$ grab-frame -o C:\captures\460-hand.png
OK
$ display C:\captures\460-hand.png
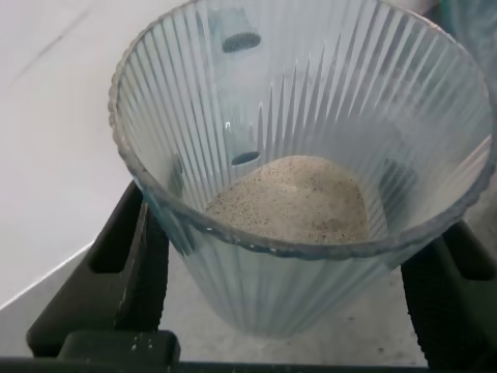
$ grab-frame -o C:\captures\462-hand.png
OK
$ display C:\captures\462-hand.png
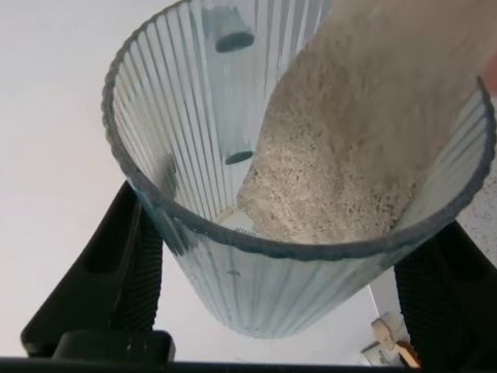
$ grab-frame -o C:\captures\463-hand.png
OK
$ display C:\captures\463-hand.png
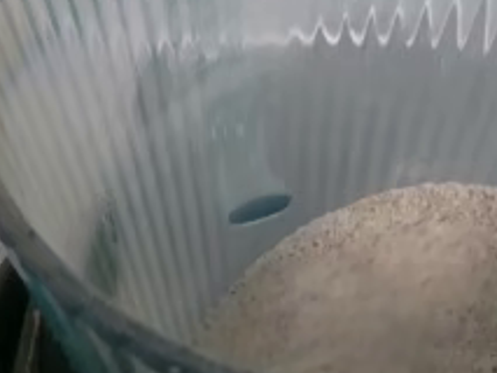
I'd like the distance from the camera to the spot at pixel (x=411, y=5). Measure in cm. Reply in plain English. Looks like 13.0 centimetres.
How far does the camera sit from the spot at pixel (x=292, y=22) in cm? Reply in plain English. 13.3 centimetres or so.
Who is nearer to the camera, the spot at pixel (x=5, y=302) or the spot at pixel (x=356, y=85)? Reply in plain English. The spot at pixel (x=5, y=302), by the look of it.
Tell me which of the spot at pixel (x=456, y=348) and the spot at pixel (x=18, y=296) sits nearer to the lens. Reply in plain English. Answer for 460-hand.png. The spot at pixel (x=456, y=348) is closer to the camera.
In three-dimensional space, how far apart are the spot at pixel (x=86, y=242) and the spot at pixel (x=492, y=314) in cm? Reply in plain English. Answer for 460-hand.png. Just about 52.9 centimetres.
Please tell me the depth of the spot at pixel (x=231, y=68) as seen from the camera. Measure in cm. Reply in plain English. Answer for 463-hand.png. About 13.5 centimetres.
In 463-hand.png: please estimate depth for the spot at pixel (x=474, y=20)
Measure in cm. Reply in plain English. I'd estimate 12.7 centimetres.
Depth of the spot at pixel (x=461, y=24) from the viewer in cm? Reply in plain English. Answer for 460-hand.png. Depth: 24.9 centimetres.
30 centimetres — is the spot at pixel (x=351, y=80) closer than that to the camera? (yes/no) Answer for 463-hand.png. yes
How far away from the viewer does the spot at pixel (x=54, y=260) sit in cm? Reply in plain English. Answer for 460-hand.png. Approximately 51.5 centimetres.
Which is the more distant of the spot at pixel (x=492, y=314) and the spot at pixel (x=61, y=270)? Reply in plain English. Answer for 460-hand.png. The spot at pixel (x=61, y=270), by depth.
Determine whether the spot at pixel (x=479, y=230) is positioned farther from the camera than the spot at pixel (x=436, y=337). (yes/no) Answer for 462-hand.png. yes
